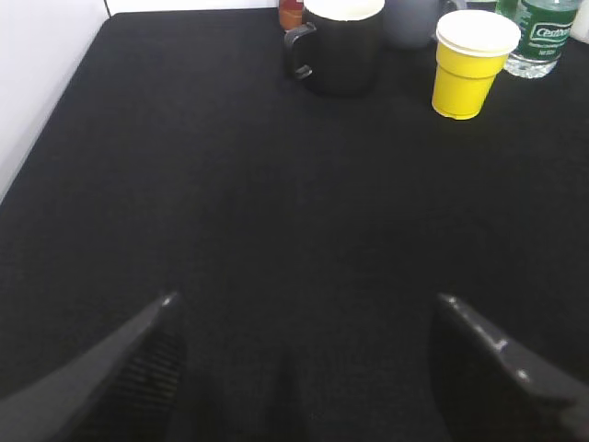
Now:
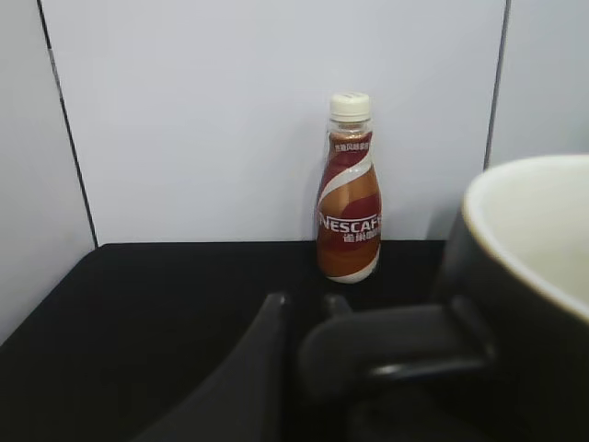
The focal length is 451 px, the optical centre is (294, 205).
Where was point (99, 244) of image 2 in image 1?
[112, 14]
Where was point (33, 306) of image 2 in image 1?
[82, 55]
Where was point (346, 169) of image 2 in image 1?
out of view
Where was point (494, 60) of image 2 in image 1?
out of view
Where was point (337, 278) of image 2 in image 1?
[293, 31]
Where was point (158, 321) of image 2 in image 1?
[174, 60]
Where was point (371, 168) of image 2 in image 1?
out of view
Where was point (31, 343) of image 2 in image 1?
[94, 73]
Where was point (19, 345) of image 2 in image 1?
[87, 75]
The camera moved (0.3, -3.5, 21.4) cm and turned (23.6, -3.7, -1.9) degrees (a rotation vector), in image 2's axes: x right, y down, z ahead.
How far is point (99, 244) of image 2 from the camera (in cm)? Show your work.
In image 1: (112, 14)
Lens distortion: small
Without the rotation = (112, 14) rotated by (-23.6, 3.7, 1.9) degrees = (161, 207)
Parallax in x = 161 - 99 = 62 px
Pixels from centre = 161 - 294 = -133 px
Depth = (focal length · move right - pixels from centre · move ahead) / parallax = (451 · 0.3 - (-133) · 21.4) / 62 = (135.3 - (-2846.2)) / 62 = 2981.5 / 62 = 48.1 cm
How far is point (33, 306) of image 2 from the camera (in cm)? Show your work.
In image 1: (82, 55)
Lens distortion: small
Without the rotation = (82, 55) rotated by (-23.6, 3.7, 1.9) degrees = (128, 242)
Parallax in x = 128 - 33 = 95 px
Pixels from centre = 128 - 294 = -166 px
Depth = (focal length · move right - pixels from centre · move ahead) / parallax = (451 · 0.3 - (-166) · 21.4) / 95 = (135.3 - (-3552.4)) / 95 = 3687.7 / 95 = 38.8 cm
